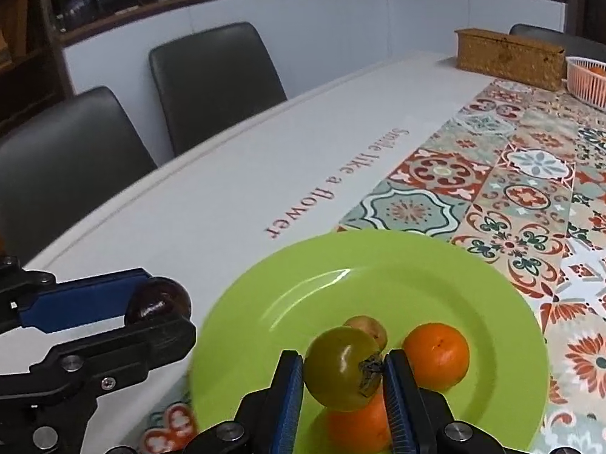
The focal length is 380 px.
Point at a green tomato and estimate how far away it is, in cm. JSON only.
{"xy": [342, 363], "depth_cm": 11.6}
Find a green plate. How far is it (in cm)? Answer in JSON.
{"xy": [399, 278], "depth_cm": 27.1}
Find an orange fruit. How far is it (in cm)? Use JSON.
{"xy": [436, 350], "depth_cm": 19.2}
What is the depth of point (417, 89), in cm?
65.3
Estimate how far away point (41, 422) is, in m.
0.065
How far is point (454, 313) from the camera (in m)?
0.245
